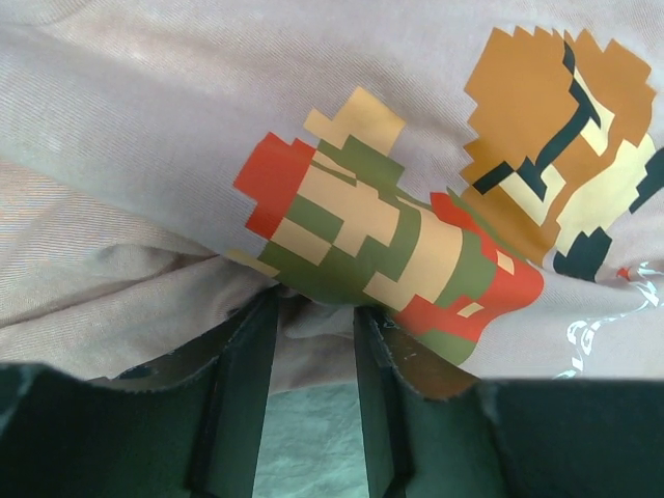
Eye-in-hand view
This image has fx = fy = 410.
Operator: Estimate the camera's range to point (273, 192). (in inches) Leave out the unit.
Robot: 4.4
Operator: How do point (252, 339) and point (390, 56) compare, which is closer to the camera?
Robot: point (252, 339)
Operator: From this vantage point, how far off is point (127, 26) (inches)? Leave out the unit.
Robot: 4.1
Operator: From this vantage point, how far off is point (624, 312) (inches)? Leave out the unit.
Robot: 7.2
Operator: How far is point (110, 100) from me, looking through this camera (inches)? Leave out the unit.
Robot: 3.9
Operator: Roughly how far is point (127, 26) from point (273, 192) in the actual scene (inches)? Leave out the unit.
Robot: 2.2
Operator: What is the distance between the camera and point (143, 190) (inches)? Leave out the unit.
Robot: 4.1
